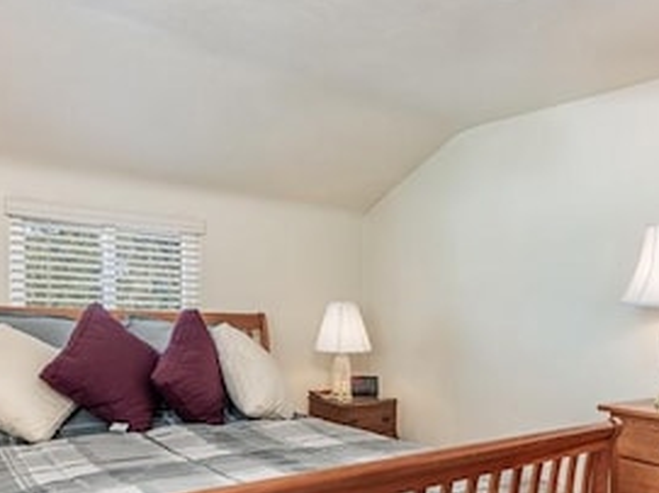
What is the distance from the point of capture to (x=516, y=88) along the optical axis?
10.8 ft

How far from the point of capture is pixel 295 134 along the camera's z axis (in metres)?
3.83

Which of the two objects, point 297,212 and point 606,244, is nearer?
point 606,244

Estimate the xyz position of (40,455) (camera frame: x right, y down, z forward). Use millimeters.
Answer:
(-1035, 775, 2452)

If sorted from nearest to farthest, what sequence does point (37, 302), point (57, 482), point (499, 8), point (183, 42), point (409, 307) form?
point (57, 482), point (499, 8), point (183, 42), point (37, 302), point (409, 307)

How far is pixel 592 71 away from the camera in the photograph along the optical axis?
3.00 meters

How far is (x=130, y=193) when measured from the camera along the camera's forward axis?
3877 millimetres

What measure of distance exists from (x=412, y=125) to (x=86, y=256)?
1970 mm

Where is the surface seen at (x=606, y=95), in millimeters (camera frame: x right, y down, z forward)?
(1405, -744, 3227)

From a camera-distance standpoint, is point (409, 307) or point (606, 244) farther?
point (409, 307)

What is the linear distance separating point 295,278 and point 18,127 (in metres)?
1.84

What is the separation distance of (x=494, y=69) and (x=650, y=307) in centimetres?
130

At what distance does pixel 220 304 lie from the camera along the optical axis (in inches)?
162

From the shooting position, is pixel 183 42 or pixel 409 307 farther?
pixel 409 307

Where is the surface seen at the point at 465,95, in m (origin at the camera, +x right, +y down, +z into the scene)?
(0.73, -0.77, 3.44)

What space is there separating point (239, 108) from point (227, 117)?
3.7 inches

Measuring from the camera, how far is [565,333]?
3.30 meters

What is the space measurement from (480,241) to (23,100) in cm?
244

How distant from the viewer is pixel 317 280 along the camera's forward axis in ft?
15.0

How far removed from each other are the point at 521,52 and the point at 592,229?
98cm

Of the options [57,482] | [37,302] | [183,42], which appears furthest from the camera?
[37,302]

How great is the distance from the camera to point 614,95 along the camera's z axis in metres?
3.20

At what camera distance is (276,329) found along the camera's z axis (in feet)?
14.3
